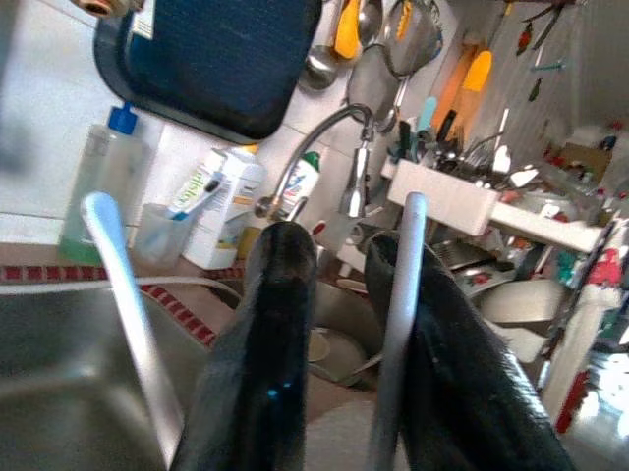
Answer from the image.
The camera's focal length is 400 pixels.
Work out which of pixel (383,191) and pixel (400,320) is closer to the camera.
=> pixel (400,320)
What's the camera depth reading for pixel (354,84) in meters? Number only.
=> 0.797
quick check: pixel (68,273) or pixel (449,166) closer to cam?
=> pixel (68,273)
Work out how far pixel (285,91) is from the camera's viewpoint. Answer in meters. Number only.
=> 0.603
